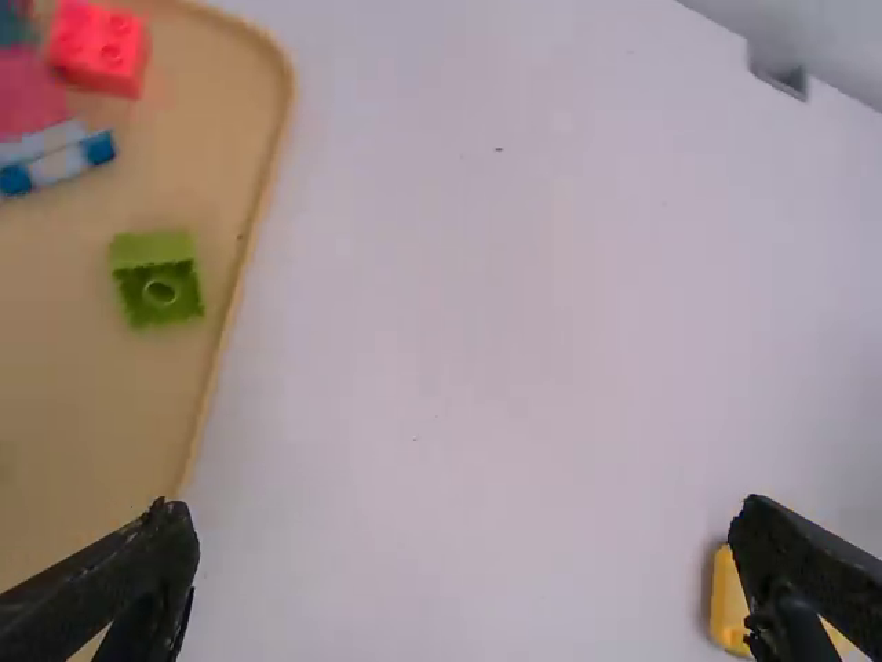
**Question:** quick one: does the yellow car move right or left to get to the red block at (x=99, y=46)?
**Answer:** left

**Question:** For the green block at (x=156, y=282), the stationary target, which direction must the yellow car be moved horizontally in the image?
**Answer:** left

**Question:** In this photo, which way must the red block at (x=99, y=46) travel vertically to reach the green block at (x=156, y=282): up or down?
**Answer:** down

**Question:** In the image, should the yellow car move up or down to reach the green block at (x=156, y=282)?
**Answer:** up

